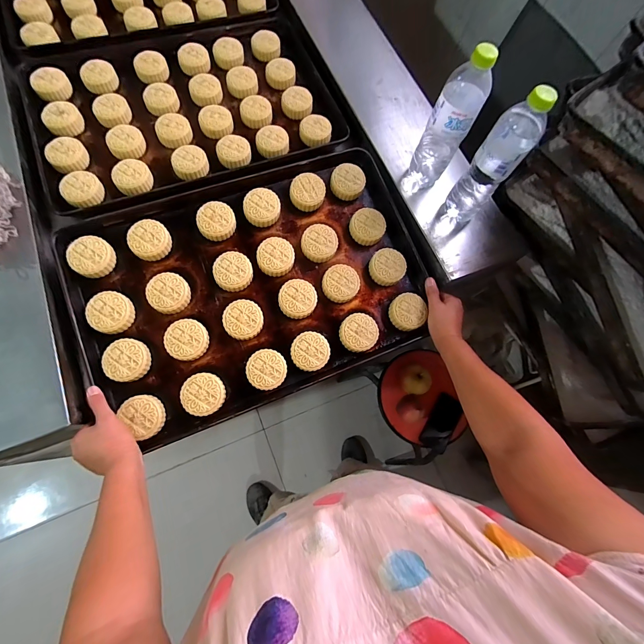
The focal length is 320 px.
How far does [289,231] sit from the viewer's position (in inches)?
24.12

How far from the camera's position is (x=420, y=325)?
23.04 inches

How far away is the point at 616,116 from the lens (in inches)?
20.92

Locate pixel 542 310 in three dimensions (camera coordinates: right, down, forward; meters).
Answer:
(0.522, -0.027, 0.774)

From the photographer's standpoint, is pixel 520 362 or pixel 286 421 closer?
pixel 520 362

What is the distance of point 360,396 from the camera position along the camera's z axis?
4.531ft

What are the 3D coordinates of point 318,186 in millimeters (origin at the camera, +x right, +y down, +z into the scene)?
(-7, -257, 606)

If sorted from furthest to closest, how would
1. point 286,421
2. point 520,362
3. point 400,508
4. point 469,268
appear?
point 286,421 > point 520,362 > point 469,268 > point 400,508

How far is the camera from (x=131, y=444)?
443 millimetres

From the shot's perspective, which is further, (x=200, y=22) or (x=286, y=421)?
(x=286, y=421)

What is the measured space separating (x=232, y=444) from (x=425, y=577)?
1.18m

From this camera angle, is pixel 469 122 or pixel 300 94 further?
pixel 300 94

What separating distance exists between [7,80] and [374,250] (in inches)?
31.97

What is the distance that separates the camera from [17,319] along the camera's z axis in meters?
0.50

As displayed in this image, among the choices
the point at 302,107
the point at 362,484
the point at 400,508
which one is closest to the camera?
the point at 400,508

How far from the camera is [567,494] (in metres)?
0.28

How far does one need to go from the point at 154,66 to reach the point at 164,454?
1181mm

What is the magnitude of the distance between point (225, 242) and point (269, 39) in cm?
52.0

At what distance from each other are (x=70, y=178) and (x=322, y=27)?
0.69 meters

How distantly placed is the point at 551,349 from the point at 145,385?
2.768 feet

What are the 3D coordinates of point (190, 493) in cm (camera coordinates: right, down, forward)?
(-49.4, 64.5, 118.7)

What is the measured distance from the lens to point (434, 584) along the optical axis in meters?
0.23

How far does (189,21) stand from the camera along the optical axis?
745 mm
